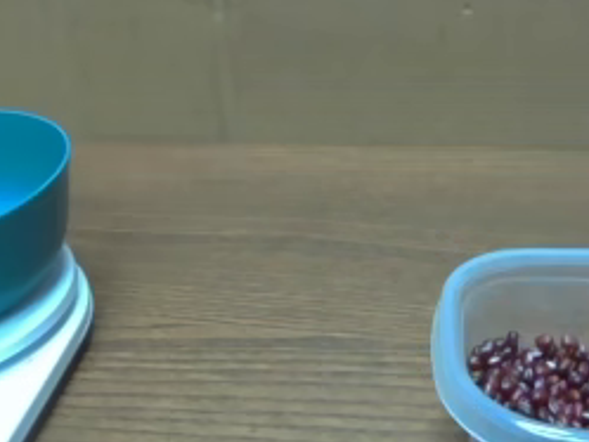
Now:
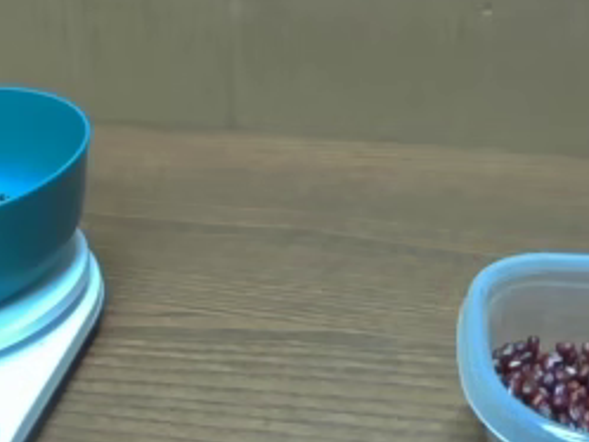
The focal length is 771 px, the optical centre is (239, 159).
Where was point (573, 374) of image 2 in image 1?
[553, 368]
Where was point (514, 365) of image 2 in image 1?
[494, 361]
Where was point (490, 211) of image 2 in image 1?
[477, 209]
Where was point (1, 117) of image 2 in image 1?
out of view
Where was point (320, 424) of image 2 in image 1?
[306, 428]
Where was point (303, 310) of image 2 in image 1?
[291, 316]
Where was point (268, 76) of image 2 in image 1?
[254, 85]
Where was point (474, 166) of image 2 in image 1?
[461, 165]
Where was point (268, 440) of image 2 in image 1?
out of view
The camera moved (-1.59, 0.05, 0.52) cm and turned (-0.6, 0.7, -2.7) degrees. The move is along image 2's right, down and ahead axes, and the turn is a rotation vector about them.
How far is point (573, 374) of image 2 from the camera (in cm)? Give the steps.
In image 1: (553, 368)
Lens distortion: small
With the camera's turn undone = (553, 368) rotated by (0.6, -0.7, 2.7) degrees = (531, 373)
Parallax in x = 531 − 573 = -42 px
Pixels from centre = 531 − 239 = 292 px
Depth = (focal length × move right − pixels from centre × move ahead) / parallax = (771 × (-1.59) − 292 × 0.52) / (-42) = (-1225.89 − 151.84) / (-42) = -1377.73 / (-42) = 32.8 cm
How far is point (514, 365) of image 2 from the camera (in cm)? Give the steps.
In image 1: (494, 361)
Lens distortion: small
With the camera's turn undone = (494, 361) rotated by (0.6, -0.7, 2.7) degrees = (473, 363)
Parallax in x = 473 − 514 = -41 px
Pixels from centre = 473 − 239 = 234 px
Depth = (focal length × move right − pixels from centre × move ahead) / parallax = (771 × (-1.59) − 234 × 0.52) / (-41) = (-1225.89 − 121.68) / (-41) = -1347.57 / (-41) = 32.9 cm
